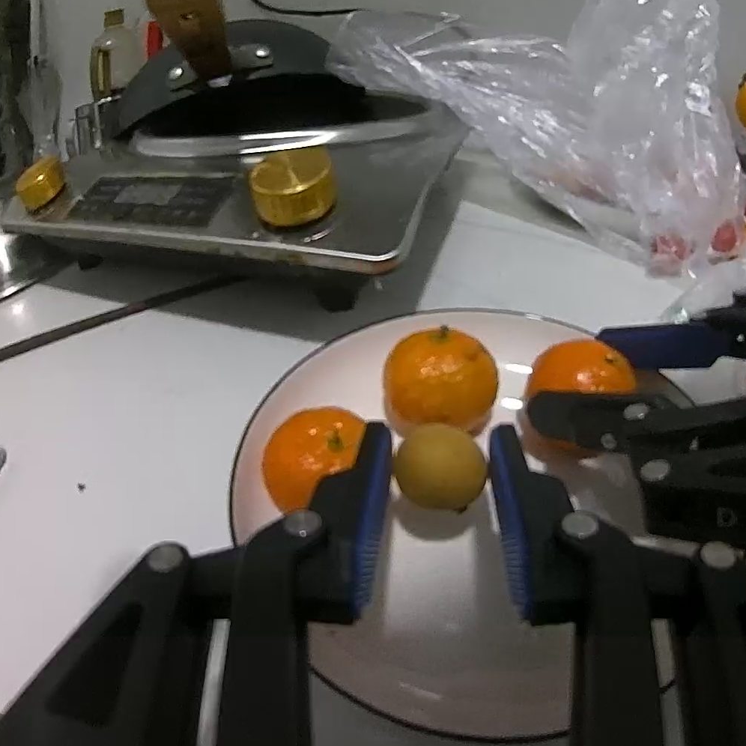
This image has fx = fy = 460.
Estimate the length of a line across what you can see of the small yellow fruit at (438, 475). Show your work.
Real span: about 2.3 cm
Edges: (433, 508), (447, 425)
Span in the image = sqrt((447 - 433)^2 + (508 - 425)^2) = 84 px
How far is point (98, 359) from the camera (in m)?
0.207
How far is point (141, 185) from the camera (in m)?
0.229
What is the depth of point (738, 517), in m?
0.074
